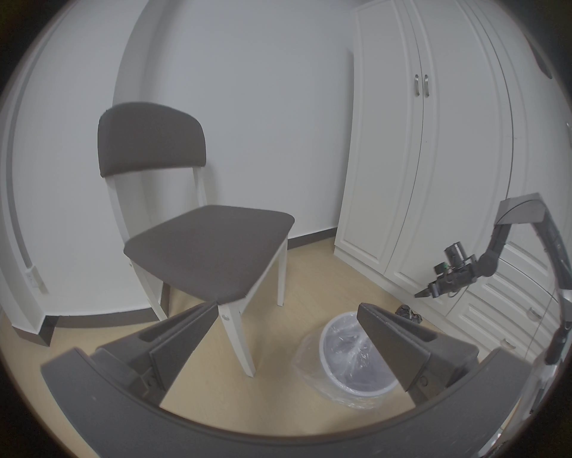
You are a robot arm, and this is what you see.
Q: Which one is more distant from the lens: point [375, 337] or point [281, 339]?
A: point [281, 339]
Q: How far does point [423, 173] sit from point [281, 339] (centimetres)? Digits only.
A: 90.4
Q: So how far away from us is point [335, 162] in this picture (centimetres)? Digits only.
A: 103.6
Q: Estimate how far from the lens point [423, 173] is. [centimetres] Digits only.
A: 49.5
Q: quick q: point [283, 151] under 200 centimetres from the cam?
A: Yes
